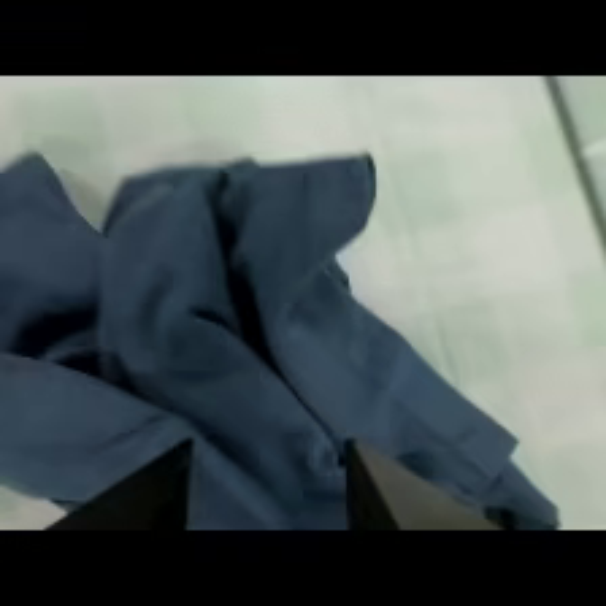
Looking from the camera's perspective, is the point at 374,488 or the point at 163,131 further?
the point at 163,131

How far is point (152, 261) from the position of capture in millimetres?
271

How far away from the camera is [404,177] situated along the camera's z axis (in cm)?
31.5

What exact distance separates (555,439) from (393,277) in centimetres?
11.4

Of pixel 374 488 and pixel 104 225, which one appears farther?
pixel 104 225

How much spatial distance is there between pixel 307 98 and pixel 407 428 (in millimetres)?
172

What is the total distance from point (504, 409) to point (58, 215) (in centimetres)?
23.5

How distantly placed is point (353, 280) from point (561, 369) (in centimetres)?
11.3

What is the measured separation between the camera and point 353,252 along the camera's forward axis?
31.1 centimetres

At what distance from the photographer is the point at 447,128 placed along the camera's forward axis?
1.040ft

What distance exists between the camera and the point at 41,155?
30.7cm

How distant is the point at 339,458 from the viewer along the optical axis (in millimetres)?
281

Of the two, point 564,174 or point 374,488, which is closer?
point 374,488

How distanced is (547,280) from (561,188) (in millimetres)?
48

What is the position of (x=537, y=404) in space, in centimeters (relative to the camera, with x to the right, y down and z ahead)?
(13.7, 3.4, 31.0)

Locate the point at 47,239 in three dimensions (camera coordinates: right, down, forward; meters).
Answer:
(-0.099, -0.045, 0.284)

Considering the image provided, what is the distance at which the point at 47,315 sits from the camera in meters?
0.284

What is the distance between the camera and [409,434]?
11.32 inches

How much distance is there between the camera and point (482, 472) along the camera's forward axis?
290 mm

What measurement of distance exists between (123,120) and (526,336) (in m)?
0.230

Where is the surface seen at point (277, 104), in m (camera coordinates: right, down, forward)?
(0.007, -0.118, 0.315)
